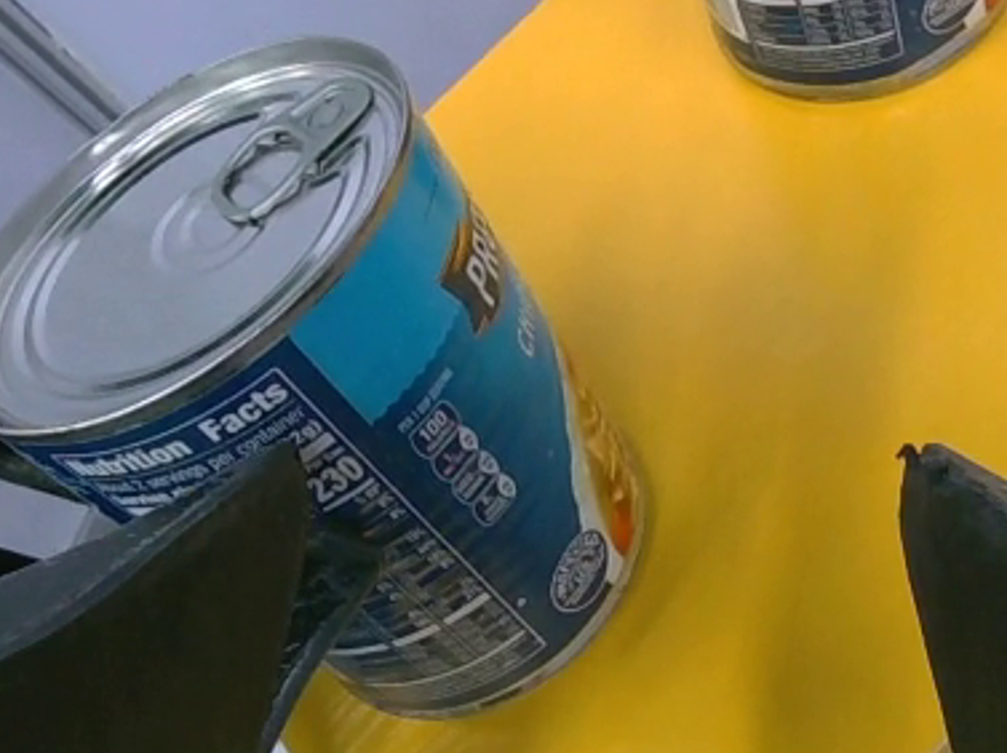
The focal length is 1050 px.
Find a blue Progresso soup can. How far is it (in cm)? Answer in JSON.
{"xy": [265, 263], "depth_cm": 15.0}
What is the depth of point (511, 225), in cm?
29.7
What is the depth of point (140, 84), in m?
0.80
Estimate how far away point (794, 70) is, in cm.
27.0
